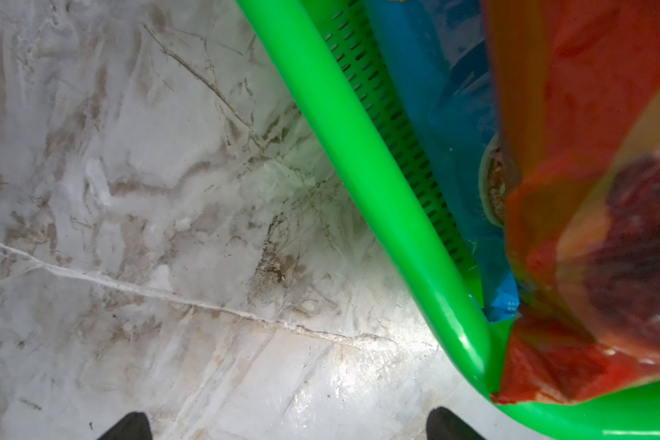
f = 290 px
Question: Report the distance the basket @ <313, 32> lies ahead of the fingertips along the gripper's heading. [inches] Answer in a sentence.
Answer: The axial distance from the jaws to the basket @ <313, 32> is 1.7 in.

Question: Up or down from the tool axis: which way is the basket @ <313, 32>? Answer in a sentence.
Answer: To aim directly at the basket @ <313, 32>, the end effector must shift, in its own frame, up.

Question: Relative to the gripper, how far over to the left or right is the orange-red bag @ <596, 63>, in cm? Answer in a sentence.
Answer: The off-center distance of the orange-red bag @ <596, 63> from the gripper centerline is 6.5 cm right.

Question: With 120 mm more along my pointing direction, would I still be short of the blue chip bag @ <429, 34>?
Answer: No.

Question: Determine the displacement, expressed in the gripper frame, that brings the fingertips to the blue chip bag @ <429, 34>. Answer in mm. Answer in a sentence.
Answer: The fingertips will meet the blue chip bag @ <429, 34> after a gripper-frame move of 56 mm right, 112 mm up and 76 mm forward.

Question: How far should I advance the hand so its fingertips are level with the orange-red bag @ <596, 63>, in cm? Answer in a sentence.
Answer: The remaining forward travel before the fingers are even with the orange-red bag @ <596, 63> is 0.9 cm.

